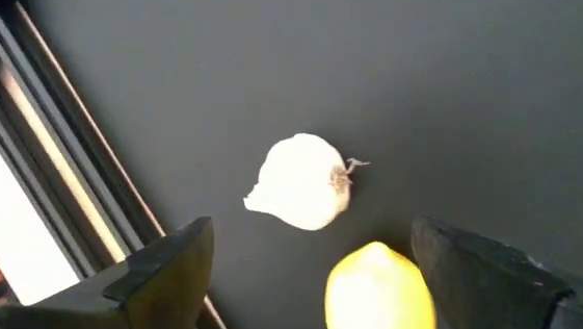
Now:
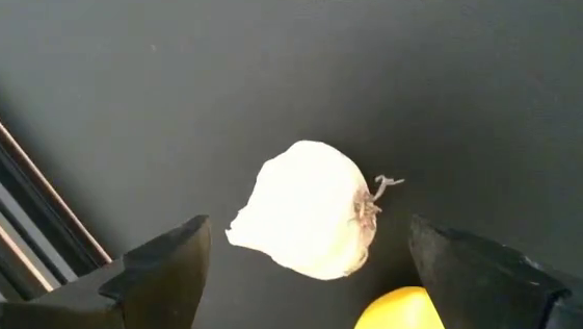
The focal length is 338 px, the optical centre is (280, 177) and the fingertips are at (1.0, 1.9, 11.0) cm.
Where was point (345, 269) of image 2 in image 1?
[324, 220]
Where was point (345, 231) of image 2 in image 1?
[325, 195]
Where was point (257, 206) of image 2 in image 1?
[267, 183]
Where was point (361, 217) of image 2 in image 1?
[334, 184]
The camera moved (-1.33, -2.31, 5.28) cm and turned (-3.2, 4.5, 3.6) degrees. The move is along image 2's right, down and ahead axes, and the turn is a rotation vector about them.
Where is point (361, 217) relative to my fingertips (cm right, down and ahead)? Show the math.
Match in image 1: (334, 184)
Lens distortion: small
Without the rotation = (334, 184) rotated by (3.2, -4.5, -3.6) degrees = (307, 163)
Shift in x = 307 − 361 = -54 px
Pixels from centre = 307 − 280 = 27 px
Depth = (focal length × move right − pixels from centre × move ahead) / shift = (338 × (-1.33) − 27 × 5.28) / (-54) = (-449.54 − 142.56) / (-54) = -592.1 / (-54) = 11.0 cm
Right of the camera = (x − centre x) × depth / focal length = (361 − 280) × 11.0 / 338 = 2.6 cm
Down from the camera = (y − centre y) × depth / focal length = (217 − 177) × 11.0 / 338 = 1.3 cm
From the fingertips = (right, down, depth) − fingertips = (2.6, 1.3, 11.0) − (1.0, 1.9, 11.0) = (1.6, -0.6, 0.0) cm
Would the fingertips close on that exact spot? yes
